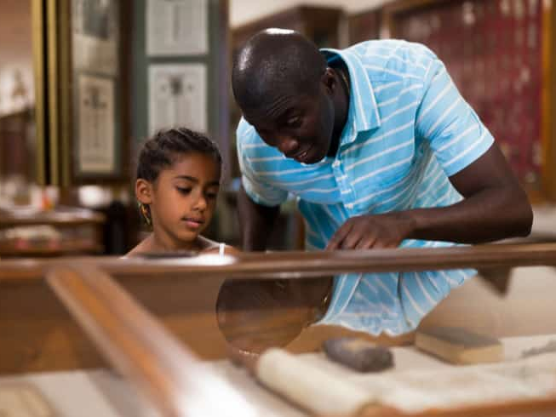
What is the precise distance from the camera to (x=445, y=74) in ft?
5.29

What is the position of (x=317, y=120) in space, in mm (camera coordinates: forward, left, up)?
(1398, -70, 157)

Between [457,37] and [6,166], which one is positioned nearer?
[457,37]

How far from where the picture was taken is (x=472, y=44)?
5.26 m

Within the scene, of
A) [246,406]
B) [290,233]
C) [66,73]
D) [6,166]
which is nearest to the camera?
[246,406]

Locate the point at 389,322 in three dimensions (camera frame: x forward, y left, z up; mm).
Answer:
(1151, -164, -168)

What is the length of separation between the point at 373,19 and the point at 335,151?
4859 mm

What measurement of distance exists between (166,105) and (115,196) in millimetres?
2868

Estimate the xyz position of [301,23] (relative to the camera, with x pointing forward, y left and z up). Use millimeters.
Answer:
(6796, -207, 1610)

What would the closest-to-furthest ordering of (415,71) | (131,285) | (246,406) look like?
(246,406) → (131,285) → (415,71)

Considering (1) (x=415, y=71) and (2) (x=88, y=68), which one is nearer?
(1) (x=415, y=71)

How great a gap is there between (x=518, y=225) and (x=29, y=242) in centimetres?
509

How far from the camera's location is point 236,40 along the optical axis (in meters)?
8.03

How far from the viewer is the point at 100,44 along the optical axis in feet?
13.0

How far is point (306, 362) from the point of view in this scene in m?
0.92

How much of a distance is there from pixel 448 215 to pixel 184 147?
2.62 feet

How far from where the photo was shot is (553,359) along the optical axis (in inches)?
42.4

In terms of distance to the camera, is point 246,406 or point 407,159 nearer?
point 246,406

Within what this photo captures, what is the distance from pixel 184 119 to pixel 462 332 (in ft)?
10.3

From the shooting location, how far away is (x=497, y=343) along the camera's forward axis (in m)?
1.11

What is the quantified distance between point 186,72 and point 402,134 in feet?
8.81

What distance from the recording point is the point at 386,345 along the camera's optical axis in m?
1.04

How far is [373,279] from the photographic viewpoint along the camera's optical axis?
44.3 inches
